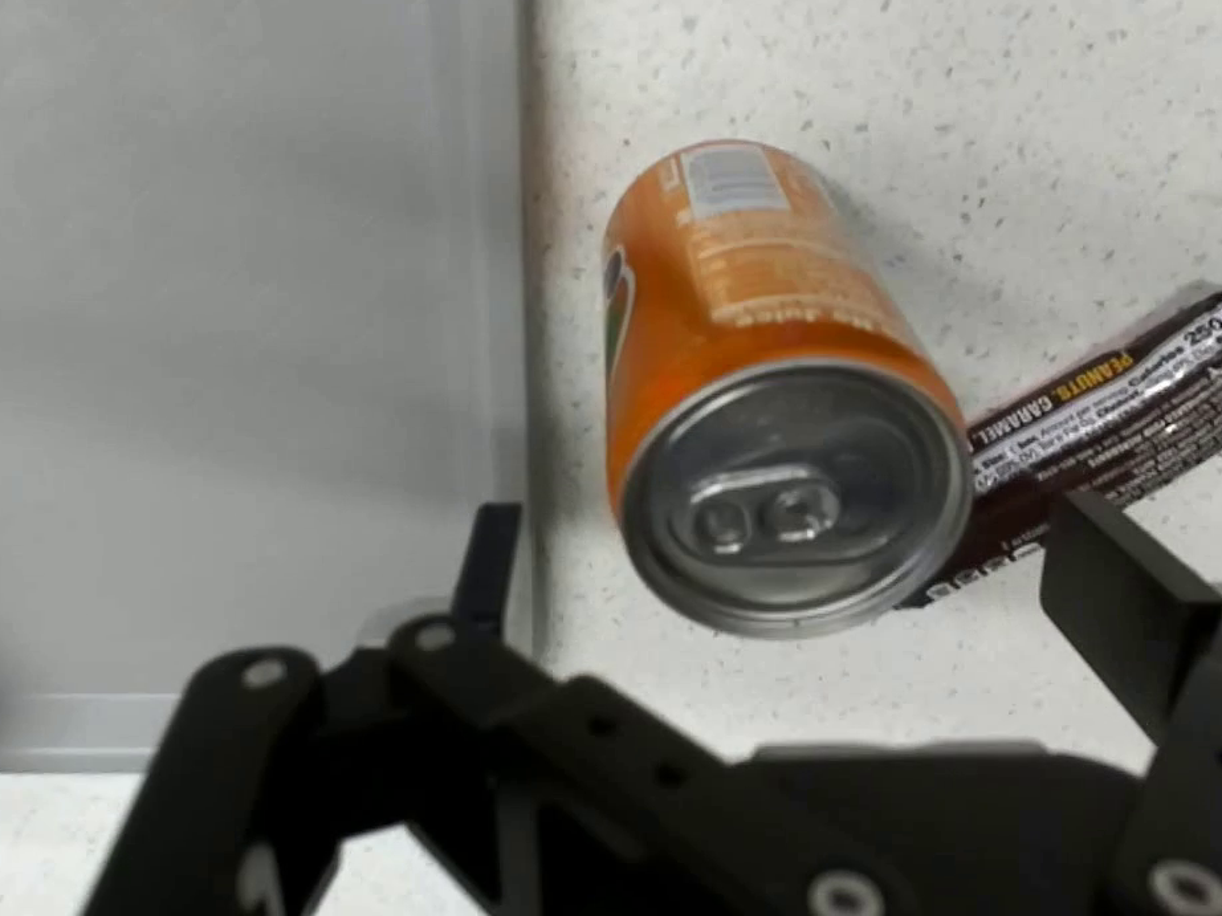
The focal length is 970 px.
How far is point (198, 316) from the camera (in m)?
0.24
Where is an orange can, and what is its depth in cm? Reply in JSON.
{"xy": [786, 427], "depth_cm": 14.0}
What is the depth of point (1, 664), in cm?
30.0
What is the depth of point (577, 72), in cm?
21.0
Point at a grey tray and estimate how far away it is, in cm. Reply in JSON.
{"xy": [133, 198], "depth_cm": 22.1}
